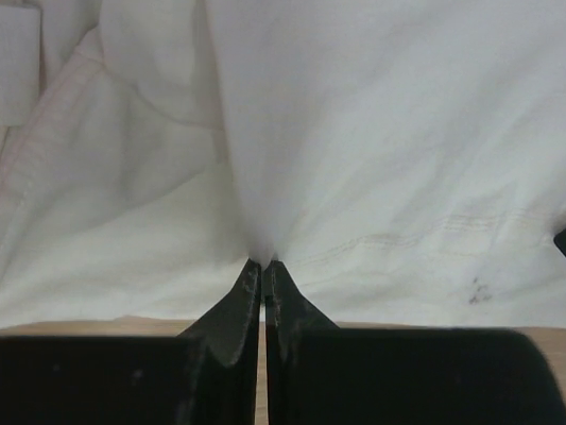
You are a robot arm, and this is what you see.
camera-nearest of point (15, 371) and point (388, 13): point (15, 371)
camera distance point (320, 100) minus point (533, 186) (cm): -5.2
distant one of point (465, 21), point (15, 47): point (465, 21)
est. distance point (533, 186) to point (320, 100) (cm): 11.6
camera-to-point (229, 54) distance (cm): 12.2
